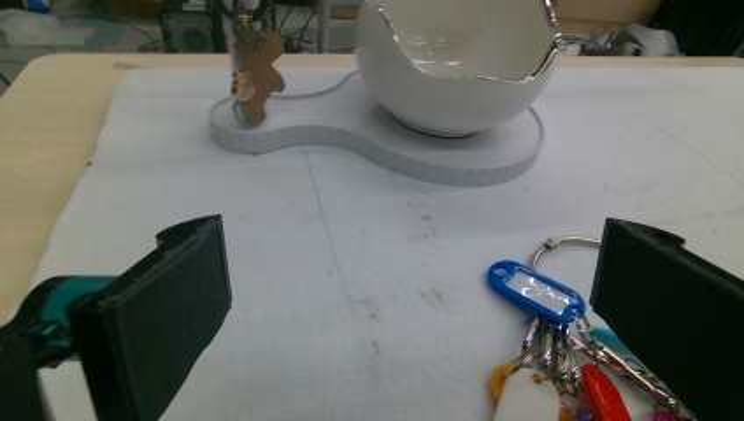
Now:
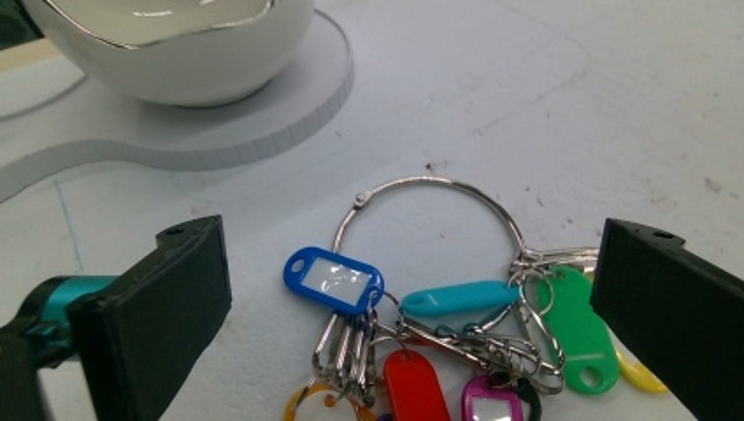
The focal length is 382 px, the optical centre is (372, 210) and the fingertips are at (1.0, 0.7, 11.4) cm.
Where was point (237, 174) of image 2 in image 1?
[445, 190]
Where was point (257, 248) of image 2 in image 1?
[462, 249]
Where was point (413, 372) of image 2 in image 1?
[608, 384]
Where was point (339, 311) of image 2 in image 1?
[541, 315]
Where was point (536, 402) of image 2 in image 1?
out of view
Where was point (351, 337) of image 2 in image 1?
[553, 339]
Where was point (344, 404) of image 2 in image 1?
[549, 385]
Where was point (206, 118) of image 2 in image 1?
[424, 141]
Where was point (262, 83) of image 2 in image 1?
[474, 131]
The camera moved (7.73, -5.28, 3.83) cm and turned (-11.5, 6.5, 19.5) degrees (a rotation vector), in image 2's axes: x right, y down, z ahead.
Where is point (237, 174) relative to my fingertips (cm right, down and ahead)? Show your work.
In image 1: (445, 190)
Lens distortion: small
With the camera's turn undone = (445, 190) rotated by (11.5, -6.5, -19.5) degrees = (379, 97)
Shift in x = 379 - 237 = 142 px
Pixels from centre = 379 - 372 = 7 px
Depth = (focal length · move right - pixels from centre · move ahead) / shift = (382 · 7.73 - 7 · 3.83) / 142 = (2952.86 - 26.81) / 142 = 2926.05 / 142 = 20.6 cm
Right of the camera = (x - centre x) · depth / focal length = (237 - 372) · 20.6 / 382 = -7.3 cm
Down from the camera = (y - centre y) · depth / focal length = (174 - 210) · 20.6 / 382 = -1.9 cm
Offset = (right, down, depth) - fingertips = (-7.3, -1.9, 20.6) - (1.0, 0.7, 11.4) = (-8.3, -2.6, 9.2) cm
Between the fingers? no
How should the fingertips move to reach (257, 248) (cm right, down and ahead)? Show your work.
In image 1: (462, 249)
Lens distortion: small
With the camera's turn undone = (462, 249) rotated by (11.5, -6.5, -19.5) degrees = (413, 149)
Shift in x = 413 - 257 = 156 px
Pixels from centre = 413 - 372 = 41 px
Depth = (focal length · move right - pixels from centre · move ahead) / shift = (382 · 7.73 - 41 · 3.83) / 156 = (2952.86 - 157.03) / 156 = 2795.83 / 156 = 17.9 cm
Right of the camera = (x - centre x) · depth / focal length = (257 - 372) · 17.9 / 382 = -5.4 cm
Down from the camera = (y - centre y) · depth / focal length = (248 - 210) · 17.9 / 382 = 1.8 cm
Offset = (right, down, depth) - fingertips = (-5.4, 1.8, 17.9) - (1.0, 0.7, 11.4) = (-6.4, 1.1, 6.5) cm
Between the fingers? no
